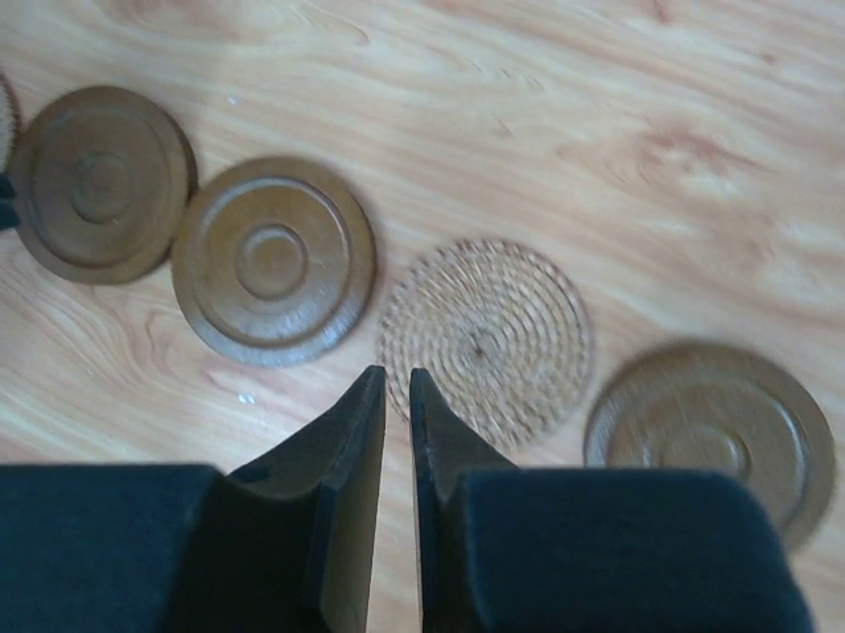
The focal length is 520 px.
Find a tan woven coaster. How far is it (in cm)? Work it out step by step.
Pixel: (485, 315)
Opposite edges: (386, 308), (589, 370)
Size in the image = √((589 − 386)² + (370 − 308)²) = 212 px
Physical size ≈ 10.5 cm
Depth = focal length × physical size ÷ size in the image = 520 × 10.5 ÷ 212 = 25.8 cm
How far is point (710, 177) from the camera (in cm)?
24.6
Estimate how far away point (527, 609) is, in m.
0.028
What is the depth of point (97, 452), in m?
0.291
